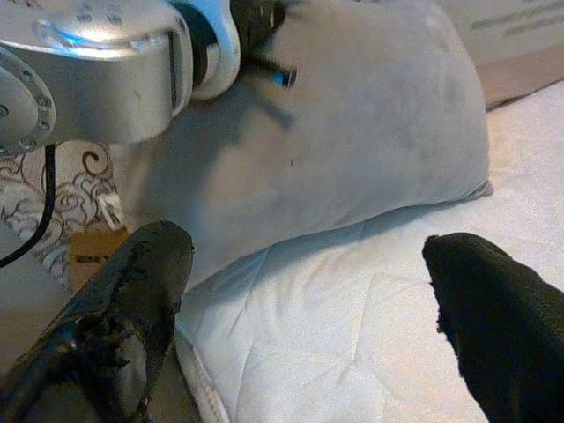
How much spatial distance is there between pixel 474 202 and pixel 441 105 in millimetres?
146

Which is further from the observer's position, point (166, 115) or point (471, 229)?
point (471, 229)

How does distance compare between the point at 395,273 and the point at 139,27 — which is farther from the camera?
the point at 395,273

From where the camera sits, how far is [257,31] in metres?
0.22

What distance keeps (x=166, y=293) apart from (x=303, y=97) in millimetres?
225

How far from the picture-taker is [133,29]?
145 mm

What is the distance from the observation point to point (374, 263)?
0.35 metres

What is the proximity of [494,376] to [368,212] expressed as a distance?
0.28 metres

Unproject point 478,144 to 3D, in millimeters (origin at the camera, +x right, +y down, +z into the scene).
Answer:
(200, -64, 363)

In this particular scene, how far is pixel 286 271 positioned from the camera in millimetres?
349

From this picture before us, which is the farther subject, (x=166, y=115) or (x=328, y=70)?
(x=328, y=70)

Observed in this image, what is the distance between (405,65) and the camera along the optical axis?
1.016 ft

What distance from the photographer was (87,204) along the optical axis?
0.897 feet

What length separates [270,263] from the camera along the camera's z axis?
357mm

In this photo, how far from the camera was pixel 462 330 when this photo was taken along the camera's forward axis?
0.08 m

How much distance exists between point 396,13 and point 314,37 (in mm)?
101

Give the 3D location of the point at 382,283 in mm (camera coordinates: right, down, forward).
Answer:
(94, 71, 335)

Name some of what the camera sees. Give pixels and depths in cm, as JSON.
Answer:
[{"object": "grey pillow", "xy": [352, 132], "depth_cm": 30.0}]
